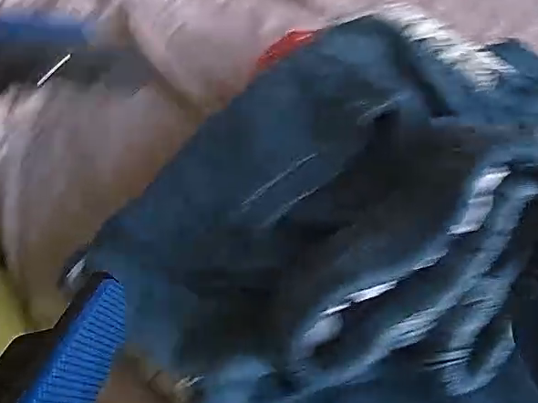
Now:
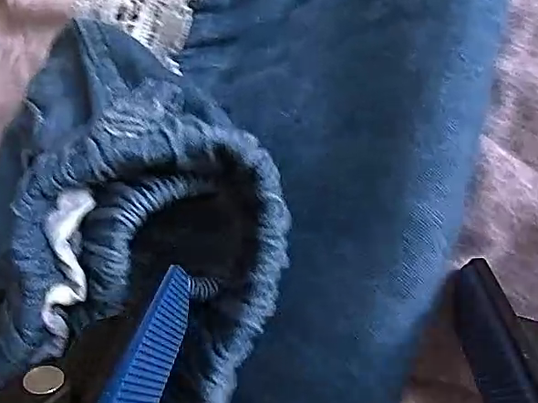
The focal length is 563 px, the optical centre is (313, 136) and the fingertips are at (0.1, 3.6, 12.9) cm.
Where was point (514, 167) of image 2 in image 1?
out of view
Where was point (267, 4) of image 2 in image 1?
out of view
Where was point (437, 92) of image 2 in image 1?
out of view
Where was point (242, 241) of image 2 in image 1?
[534, 243]
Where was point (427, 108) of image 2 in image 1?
out of view
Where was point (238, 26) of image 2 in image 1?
[520, 107]
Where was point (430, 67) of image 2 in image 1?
out of view
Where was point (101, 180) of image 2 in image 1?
[522, 168]
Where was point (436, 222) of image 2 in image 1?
out of view
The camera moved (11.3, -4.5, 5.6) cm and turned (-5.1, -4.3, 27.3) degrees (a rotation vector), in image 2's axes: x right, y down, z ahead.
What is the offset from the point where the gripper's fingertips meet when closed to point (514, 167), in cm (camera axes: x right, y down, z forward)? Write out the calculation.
Match in image 1: out of view, so can't triangulate
Depth ≈ 12.3 cm
Right of the camera ≈ 4.6 cm
Down from the camera ≈ 0.7 cm
From the fingertips = (right, down, depth) − fingertips = (4.6, 0.7, 12.3) − (0.1, 3.6, 12.9) = (4.5, -2.9, -0.6) cm
Would closing now pinch that exact spot? no
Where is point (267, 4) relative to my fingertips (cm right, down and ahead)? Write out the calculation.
Match in image 1: out of view, so can't triangulate
Depth ≈ 17.3 cm
Right of the camera = (x − centre x) × depth ÷ focal length = (267 − 313) × 17.3 ÷ 563 = -1.4 cm
Down from the camera = (y − centre y) × depth ÷ focal length = (4 − 136) × 17.3 ÷ 563 = -4.1 cm
From the fingertips = (right, down, depth) − fingertips = (-1.4, -4.1, 17.3) − (0.1, 3.6, 12.9) = (-1.5, -7.7, 4.4) cm
Would closing now pinch that exact spot? no
